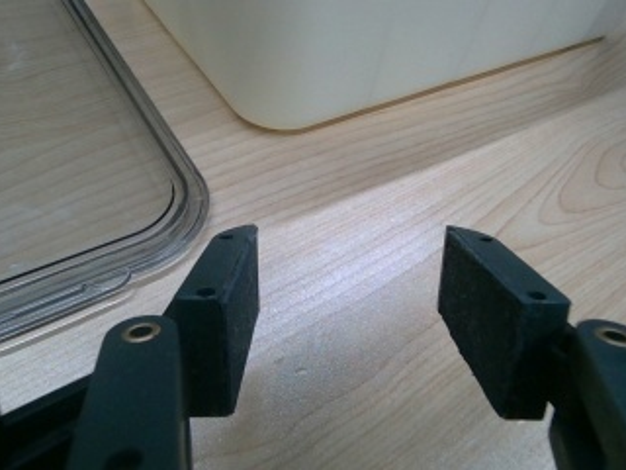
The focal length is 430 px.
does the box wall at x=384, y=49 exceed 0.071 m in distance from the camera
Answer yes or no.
Yes

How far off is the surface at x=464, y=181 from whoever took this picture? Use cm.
18.0 cm

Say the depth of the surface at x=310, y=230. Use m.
0.154 m

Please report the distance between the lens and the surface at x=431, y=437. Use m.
0.113 m

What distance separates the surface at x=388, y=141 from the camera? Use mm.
191 mm

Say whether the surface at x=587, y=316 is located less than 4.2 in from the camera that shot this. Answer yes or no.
No

